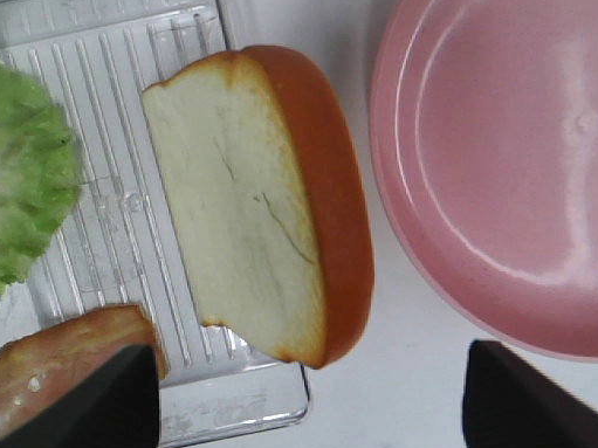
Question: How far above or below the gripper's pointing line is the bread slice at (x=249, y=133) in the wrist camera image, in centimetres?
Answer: 3.9 up

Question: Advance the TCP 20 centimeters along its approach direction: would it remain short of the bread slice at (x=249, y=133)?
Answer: no

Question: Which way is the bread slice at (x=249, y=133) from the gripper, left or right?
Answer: left

